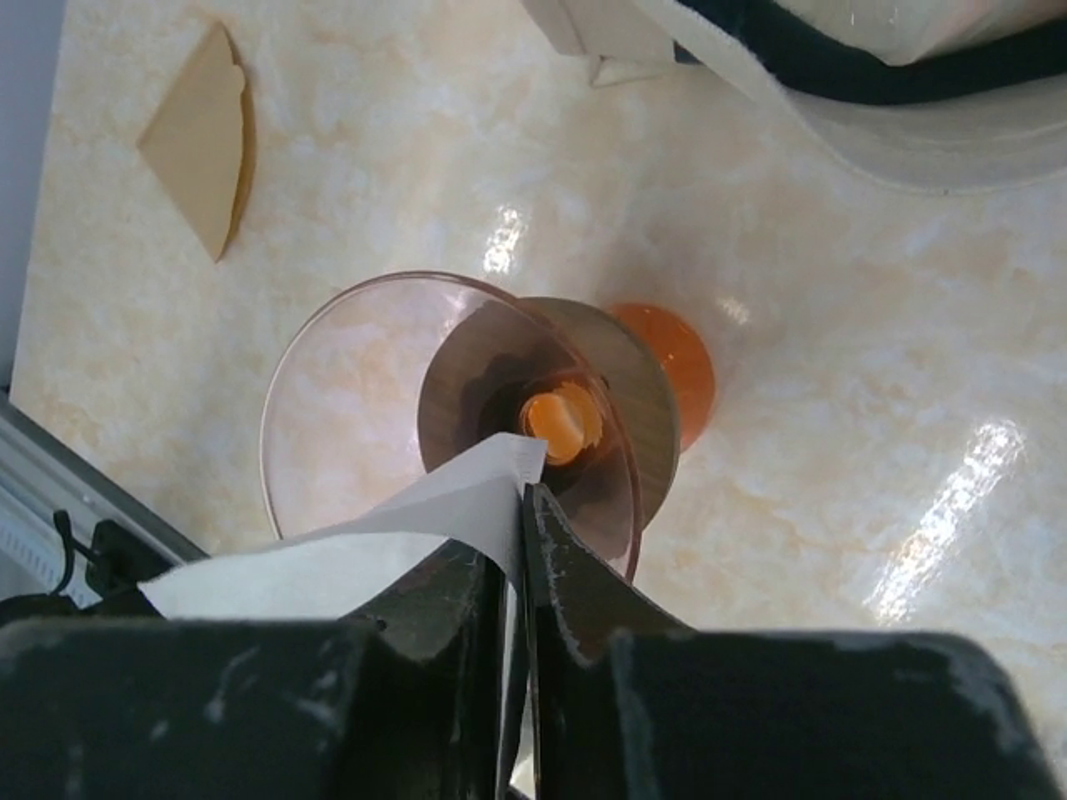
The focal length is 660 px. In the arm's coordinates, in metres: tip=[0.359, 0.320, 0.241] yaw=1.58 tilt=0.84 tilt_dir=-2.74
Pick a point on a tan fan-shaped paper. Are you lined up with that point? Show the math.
Tan fan-shaped paper: pixel (194, 140)
Going straight down, the gripper lands at: (676, 405)
Error right in the picture ≈ -0.346 m
Error up in the picture ≈ 0.167 m
Picture right, in the arm's axes = (cos(yaw), sin(yaw)) = (cos(1.58), sin(1.58)) = (-0.009, 1.000)
Picture up, in the arm's axes = (-sin(yaw), cos(yaw)) = (-1.000, -0.009)
Move = error right * picture right + error up * picture up = -0.346 * (-0.009, 1.000) + 0.167 * (-1.000, -0.009) = (-0.164, -0.348) m
Goal = tip + move = (0.359, 0.320) + (-0.164, -0.348) = (0.195, -0.028) m
Distance to move = sqrt((-0.164)^2 + (-0.348)^2) = 0.385 m
Lined up (within 0.02 m)? 0.385 >= 0.02, so no
